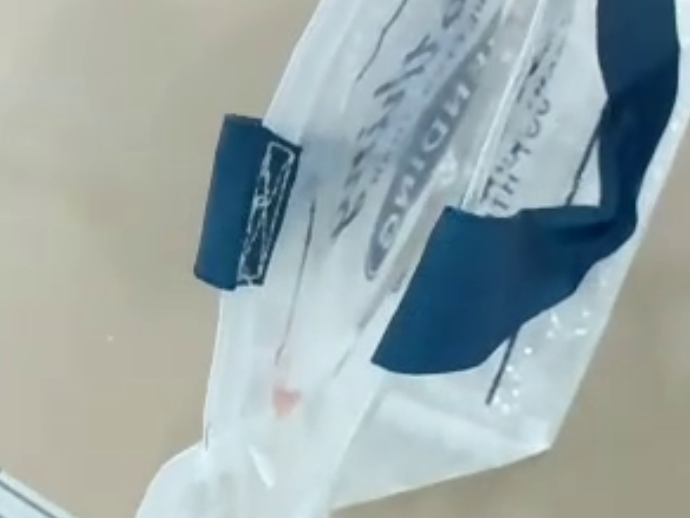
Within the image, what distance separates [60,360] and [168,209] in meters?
0.12

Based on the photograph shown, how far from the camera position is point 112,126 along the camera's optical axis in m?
0.52

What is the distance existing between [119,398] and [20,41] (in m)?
0.26

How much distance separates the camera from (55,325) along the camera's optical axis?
51.8 cm

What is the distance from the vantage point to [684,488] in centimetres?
37.9

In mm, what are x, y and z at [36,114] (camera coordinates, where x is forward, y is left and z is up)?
(541, 206, 99)

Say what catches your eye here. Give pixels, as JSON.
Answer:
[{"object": "bag", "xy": [450, 223]}]

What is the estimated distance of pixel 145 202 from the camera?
19.73 inches

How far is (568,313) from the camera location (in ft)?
1.33

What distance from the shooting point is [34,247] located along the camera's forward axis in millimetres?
530

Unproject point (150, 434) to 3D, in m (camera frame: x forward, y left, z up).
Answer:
(0.486, 0.116, -0.100)

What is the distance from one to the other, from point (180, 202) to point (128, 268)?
51 mm

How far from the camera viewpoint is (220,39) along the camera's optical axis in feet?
1.63

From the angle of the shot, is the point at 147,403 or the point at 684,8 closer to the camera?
the point at 684,8

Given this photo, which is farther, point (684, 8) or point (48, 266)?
point (48, 266)

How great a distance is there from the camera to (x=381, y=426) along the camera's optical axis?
17.05 inches

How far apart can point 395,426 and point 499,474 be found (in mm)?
59
